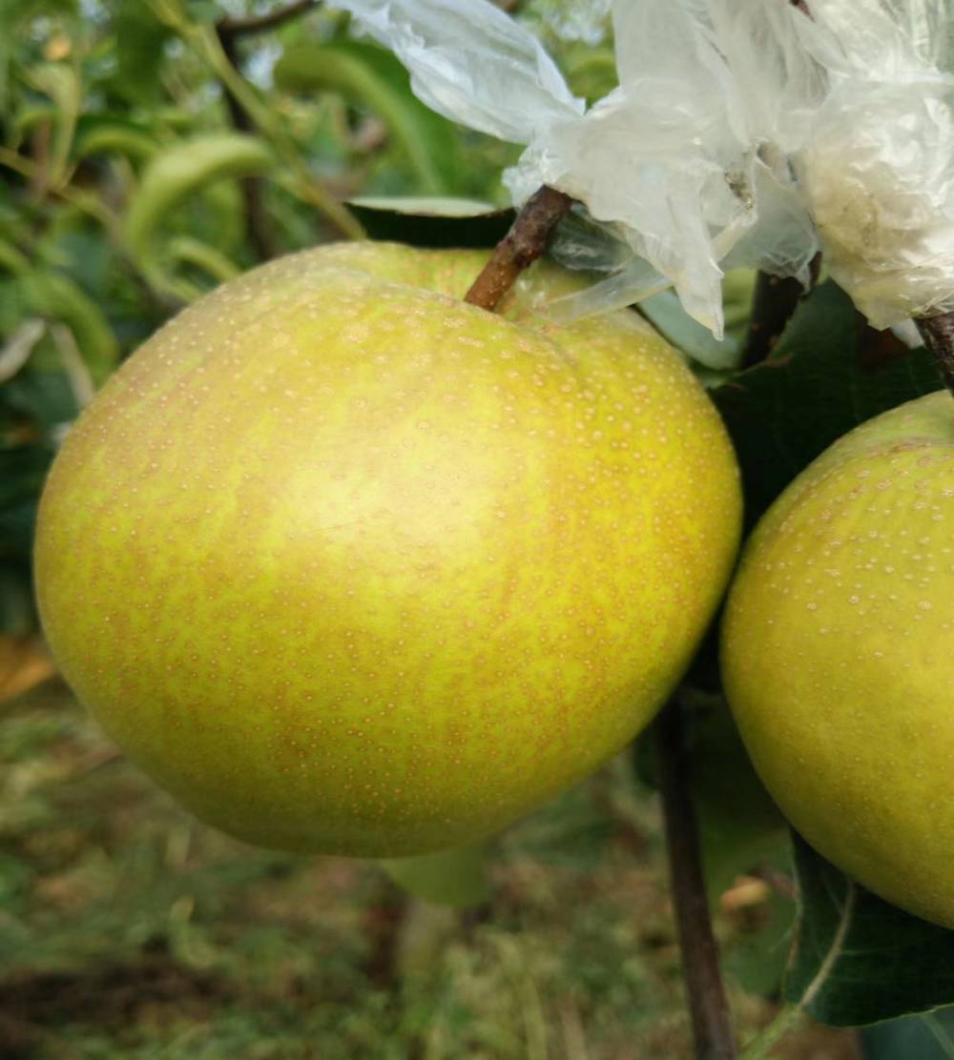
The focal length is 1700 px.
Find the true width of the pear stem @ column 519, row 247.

0.2 inches

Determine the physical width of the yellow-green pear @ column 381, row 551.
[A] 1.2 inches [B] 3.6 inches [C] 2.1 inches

B

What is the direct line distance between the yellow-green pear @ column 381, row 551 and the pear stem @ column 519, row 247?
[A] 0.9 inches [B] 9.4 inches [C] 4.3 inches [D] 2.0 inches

D

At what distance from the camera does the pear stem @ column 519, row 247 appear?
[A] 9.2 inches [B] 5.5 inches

A

